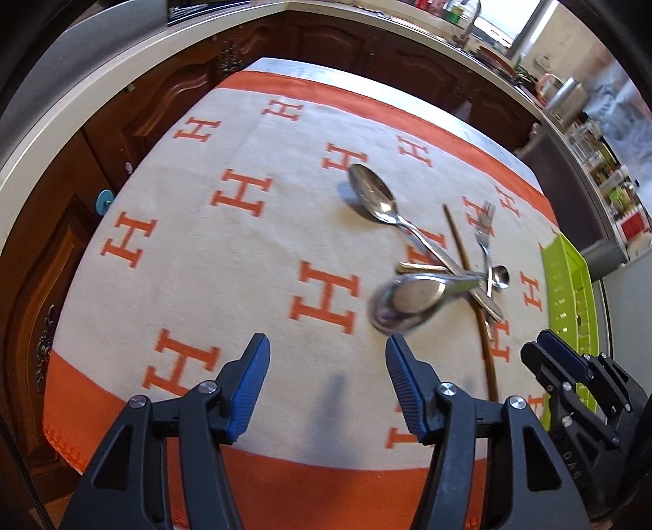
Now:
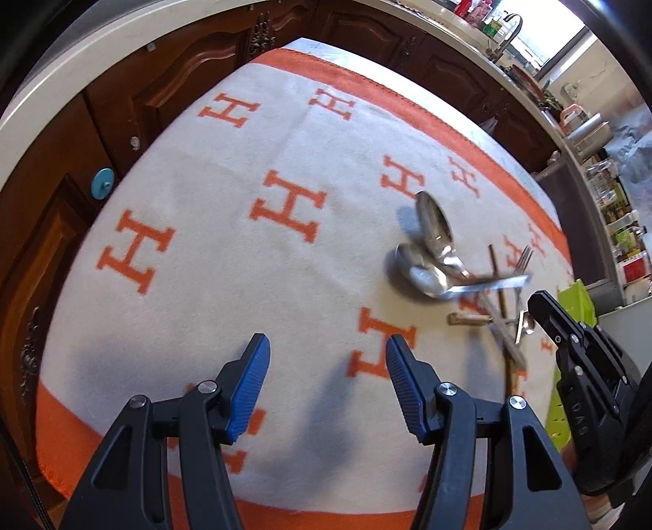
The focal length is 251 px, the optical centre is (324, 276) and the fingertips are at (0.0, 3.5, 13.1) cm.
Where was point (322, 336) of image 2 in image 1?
[266, 285]
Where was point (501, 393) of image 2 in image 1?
[475, 344]
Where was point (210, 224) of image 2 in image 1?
[181, 213]
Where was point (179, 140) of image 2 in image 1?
[158, 158]
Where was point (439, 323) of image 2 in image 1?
[384, 273]
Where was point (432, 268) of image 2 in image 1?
[374, 227]
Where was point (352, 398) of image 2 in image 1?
[296, 338]
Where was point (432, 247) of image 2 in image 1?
[371, 209]
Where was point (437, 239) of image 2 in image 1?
[375, 202]
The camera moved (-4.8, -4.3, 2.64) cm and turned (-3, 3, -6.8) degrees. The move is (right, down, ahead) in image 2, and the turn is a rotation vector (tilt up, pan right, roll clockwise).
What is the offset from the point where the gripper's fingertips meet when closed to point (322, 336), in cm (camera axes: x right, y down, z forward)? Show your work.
In image 1: (266, 285)
Lens distortion: small
With the camera's turn undone = (266, 285) rotated by (3, -3, 6.8) degrees = (252, 264)
Disparity in y = 264 − 336 = -72 px
Pixels from centre = 264 − 276 = -12 px
Depth = (focal length × move down − pixels from centre × move ahead) / disparity = (251 × (-4.3) − (-12) × 2.64) / (-72) = (-1079.3 − (-31.68)) / (-72) = -1047.62 / (-72) = 14.6 cm
Right of the camera = (x − centre x) × depth / focal length = (322 − 324) × 14.6 / 251 = -0.1 cm
Down from the camera = (y − centre y) × depth / focal length = (336 − 276) × 14.6 / 251 = 3.5 cm
Offset = (right, down, depth) − fingertips = (-0.1, 3.5, 14.6) − (0.0, 3.5, 13.1) = (-0.1, 0.0, 1.5) cm
Between the fingers? maybe
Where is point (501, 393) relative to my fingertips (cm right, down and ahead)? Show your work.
In image 1: (475, 344)
Lens distortion: too large to triangulate
Estimated depth ≈ 17.4 cm
Right of the camera ≈ 16.7 cm
Down from the camera ≈ 11.0 cm
Offset = (right, down, depth) − fingertips = (16.7, 11.0, 17.4) − (0.0, 3.5, 13.1) = (16.7, 7.5, 4.3) cm
Between the fingers? no
